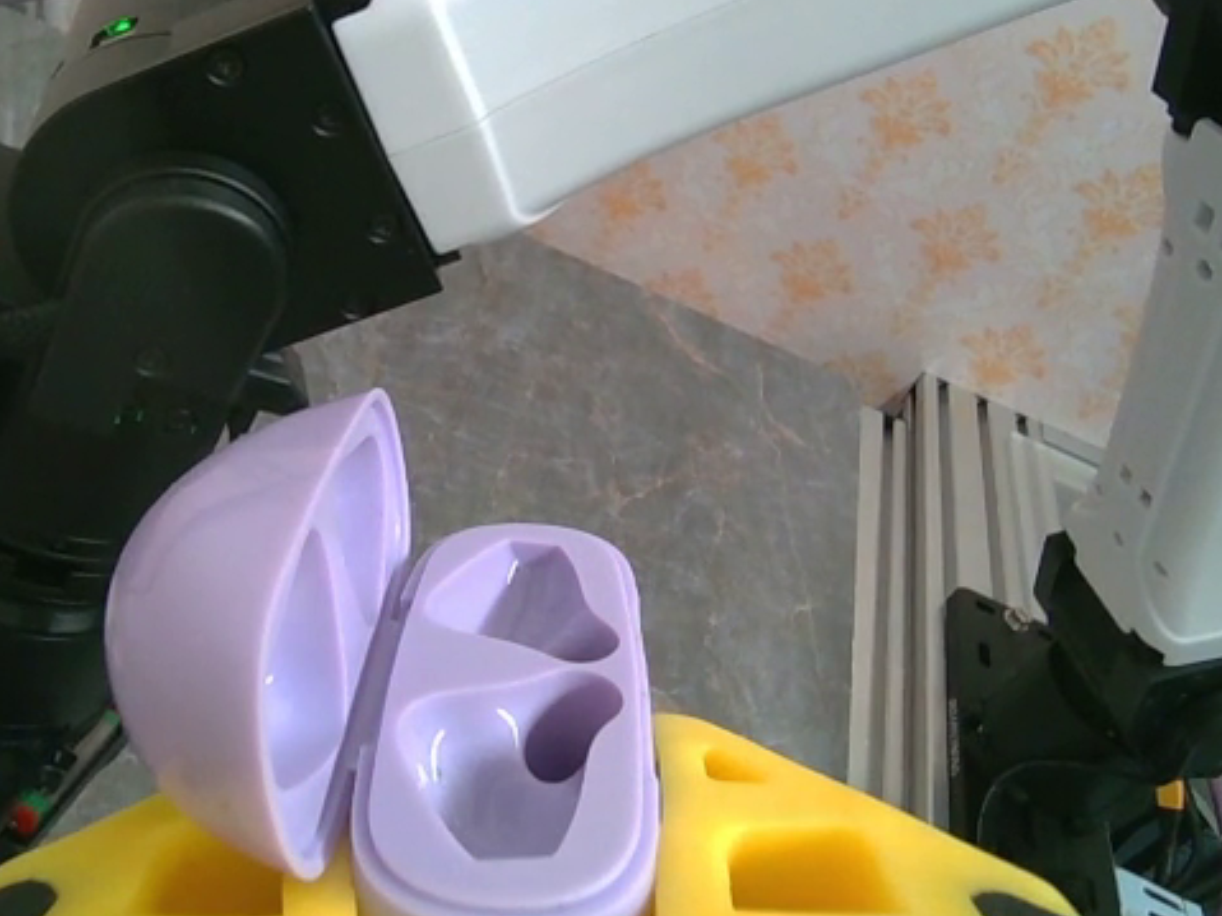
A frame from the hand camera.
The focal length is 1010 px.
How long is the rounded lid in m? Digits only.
0.031
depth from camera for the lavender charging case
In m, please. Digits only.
0.068
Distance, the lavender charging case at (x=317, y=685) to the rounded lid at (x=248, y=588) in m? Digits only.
0.010
